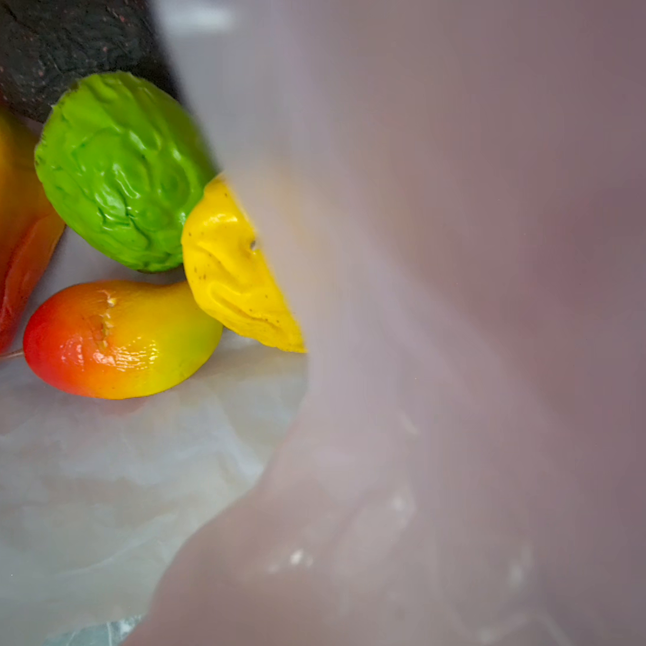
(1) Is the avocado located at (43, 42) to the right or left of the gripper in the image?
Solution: left
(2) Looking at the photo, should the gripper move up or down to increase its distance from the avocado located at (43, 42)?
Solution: down
